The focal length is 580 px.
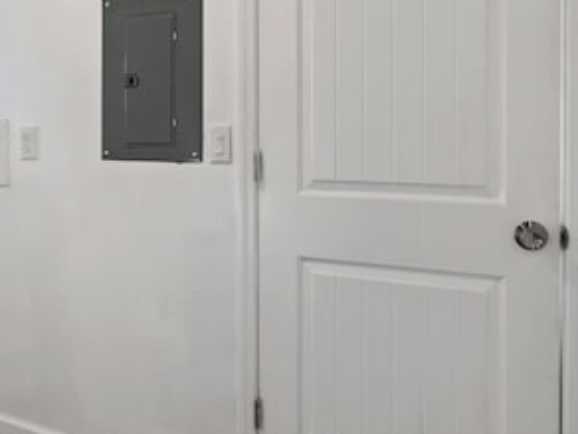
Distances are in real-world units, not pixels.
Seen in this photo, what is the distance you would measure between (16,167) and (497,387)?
5.87 feet

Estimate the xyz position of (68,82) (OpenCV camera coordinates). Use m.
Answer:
(-0.83, -0.50, 2.05)

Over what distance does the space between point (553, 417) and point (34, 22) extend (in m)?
2.07

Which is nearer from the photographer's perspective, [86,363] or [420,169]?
[420,169]

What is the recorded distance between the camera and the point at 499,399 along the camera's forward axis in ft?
5.69

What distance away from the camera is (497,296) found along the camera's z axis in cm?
170

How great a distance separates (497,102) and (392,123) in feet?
0.87

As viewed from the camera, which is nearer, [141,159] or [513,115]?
[513,115]

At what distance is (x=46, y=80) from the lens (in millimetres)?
2076

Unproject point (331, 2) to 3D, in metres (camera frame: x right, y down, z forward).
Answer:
(0.12, -0.63, 1.69)

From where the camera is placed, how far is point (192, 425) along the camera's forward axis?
2.05m

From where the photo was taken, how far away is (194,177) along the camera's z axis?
193cm

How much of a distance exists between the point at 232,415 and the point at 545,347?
37.0 inches

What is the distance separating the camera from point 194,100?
6.17 feet

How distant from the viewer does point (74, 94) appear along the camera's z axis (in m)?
2.04

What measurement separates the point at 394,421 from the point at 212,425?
592 mm

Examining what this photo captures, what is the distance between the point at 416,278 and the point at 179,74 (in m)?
0.96

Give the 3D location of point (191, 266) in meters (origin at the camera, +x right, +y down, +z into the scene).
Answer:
(-0.34, 0.16, 1.98)

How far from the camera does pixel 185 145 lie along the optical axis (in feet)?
6.28

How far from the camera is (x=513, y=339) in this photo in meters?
1.69

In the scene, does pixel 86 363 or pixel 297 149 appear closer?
pixel 297 149
